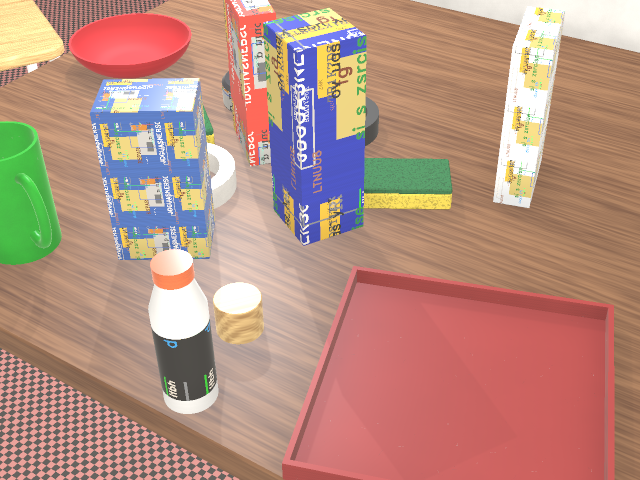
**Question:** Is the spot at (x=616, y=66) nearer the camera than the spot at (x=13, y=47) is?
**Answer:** yes

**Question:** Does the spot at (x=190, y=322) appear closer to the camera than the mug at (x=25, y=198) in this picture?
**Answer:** yes

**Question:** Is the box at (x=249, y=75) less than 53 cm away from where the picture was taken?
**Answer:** no

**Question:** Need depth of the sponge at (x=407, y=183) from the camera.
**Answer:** 90.2 cm

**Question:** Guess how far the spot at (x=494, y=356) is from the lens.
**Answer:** 73.7 cm

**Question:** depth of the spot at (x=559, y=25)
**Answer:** 84.4 cm

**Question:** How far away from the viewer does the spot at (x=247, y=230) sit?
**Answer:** 88.5 cm

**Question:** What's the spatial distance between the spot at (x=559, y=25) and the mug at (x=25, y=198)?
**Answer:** 52.3 cm

